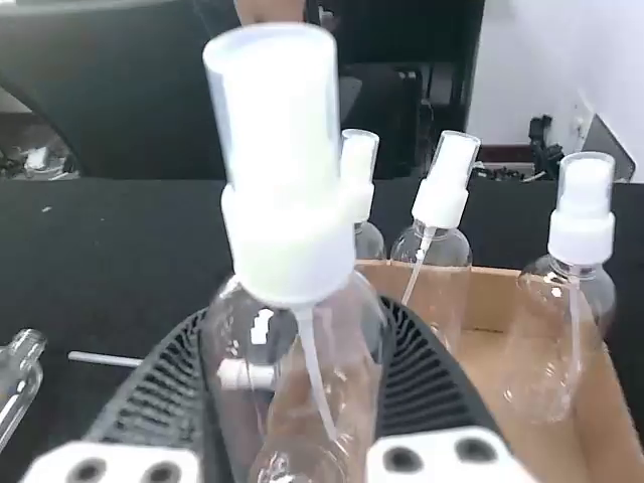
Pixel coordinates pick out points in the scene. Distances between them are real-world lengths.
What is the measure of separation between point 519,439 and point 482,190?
21.8 centimetres

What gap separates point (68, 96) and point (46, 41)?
7.6 cm

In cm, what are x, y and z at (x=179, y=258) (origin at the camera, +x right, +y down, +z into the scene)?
(-11.1, 1.7, 37.1)

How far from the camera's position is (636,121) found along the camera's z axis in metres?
1.014

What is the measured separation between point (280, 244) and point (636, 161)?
119.0 cm

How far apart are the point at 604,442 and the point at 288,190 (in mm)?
215

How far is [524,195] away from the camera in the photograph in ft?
1.275

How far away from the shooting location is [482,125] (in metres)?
1.681

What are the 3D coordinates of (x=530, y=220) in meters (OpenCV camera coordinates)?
(0.170, -0.013, 0.364)

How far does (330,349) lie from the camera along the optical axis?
0.331ft

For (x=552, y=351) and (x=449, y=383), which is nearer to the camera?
(x=449, y=383)

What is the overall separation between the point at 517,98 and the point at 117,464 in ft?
5.779

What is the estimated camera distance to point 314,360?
0.100 m

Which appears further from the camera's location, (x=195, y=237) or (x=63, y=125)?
(x=63, y=125)

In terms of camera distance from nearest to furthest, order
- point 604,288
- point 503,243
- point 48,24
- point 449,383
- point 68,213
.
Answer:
1. point 449,383
2. point 604,288
3. point 503,243
4. point 68,213
5. point 48,24

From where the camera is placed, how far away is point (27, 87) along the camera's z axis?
0.644 meters

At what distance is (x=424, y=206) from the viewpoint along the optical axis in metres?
0.214

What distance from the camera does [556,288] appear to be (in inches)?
7.83

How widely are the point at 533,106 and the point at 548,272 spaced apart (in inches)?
63.20

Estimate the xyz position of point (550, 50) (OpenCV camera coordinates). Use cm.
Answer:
(75.4, -59.9, 147.7)

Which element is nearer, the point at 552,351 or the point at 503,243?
the point at 552,351

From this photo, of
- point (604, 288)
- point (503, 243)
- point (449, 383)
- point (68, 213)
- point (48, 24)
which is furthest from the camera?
point (48, 24)

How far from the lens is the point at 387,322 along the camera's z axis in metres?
0.110
